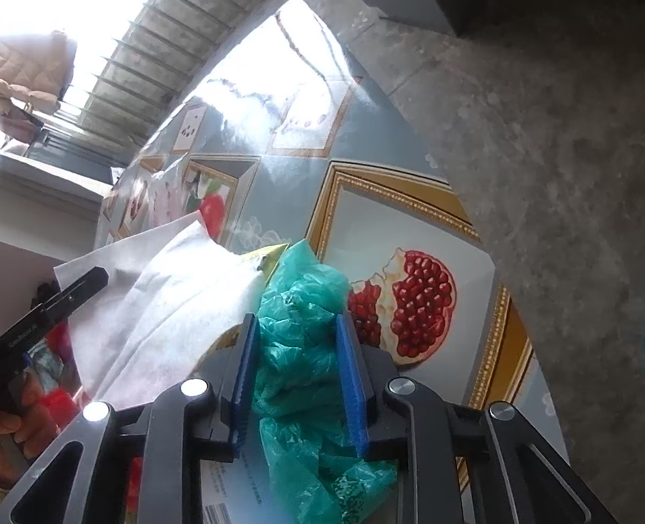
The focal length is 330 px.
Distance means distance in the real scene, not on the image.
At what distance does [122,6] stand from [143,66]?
49.9cm

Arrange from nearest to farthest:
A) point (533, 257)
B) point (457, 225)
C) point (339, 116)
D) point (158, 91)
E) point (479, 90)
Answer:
1. point (457, 225)
2. point (339, 116)
3. point (533, 257)
4. point (479, 90)
5. point (158, 91)

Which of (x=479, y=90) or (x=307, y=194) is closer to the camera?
(x=307, y=194)

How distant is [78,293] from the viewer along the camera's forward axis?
205 mm

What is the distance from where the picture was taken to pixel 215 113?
354 mm

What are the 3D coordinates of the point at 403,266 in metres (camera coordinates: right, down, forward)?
(0.042, 0.002, 0.171)

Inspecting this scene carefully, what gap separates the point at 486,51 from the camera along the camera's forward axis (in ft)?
2.071

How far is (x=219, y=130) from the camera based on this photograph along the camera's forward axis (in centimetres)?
33.5

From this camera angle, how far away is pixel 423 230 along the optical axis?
169 mm

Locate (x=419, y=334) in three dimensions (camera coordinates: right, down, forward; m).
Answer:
(0.048, 0.036, 0.156)

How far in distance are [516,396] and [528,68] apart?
30.05 inches

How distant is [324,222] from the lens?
212 millimetres

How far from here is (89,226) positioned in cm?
121.3

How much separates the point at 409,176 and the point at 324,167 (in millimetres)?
66

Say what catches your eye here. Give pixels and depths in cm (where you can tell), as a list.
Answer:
- crumpled green plastic bag (304, 364): 11.4 cm
- white tissue (163, 305)

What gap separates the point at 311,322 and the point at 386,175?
0.357ft

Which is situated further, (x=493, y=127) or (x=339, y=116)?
(x=493, y=127)

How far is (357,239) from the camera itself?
0.194 m
